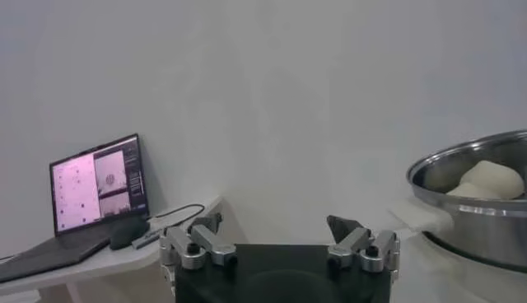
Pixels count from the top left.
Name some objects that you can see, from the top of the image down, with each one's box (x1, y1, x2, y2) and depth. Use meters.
- stainless steel pot: [407, 130, 527, 270]; 0.263 m
- black laptop: [0, 134, 149, 282]; 0.863 m
- black computer mouse: [110, 217, 150, 250]; 0.575 m

